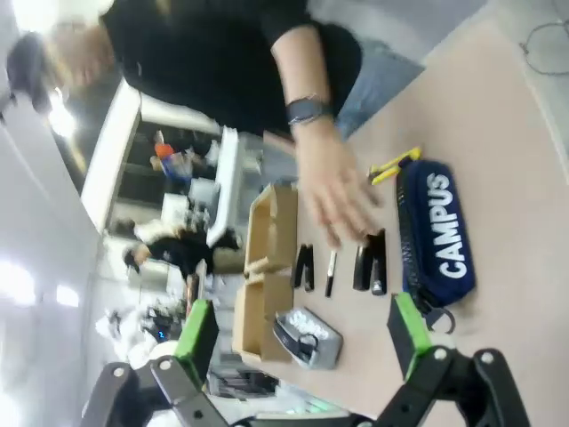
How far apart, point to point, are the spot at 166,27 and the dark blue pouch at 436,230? 63.3 cm.
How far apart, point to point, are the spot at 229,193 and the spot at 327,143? 173.6 cm.
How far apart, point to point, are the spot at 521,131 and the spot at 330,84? 46.7 cm.
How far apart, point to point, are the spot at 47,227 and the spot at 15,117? 141.8 cm.
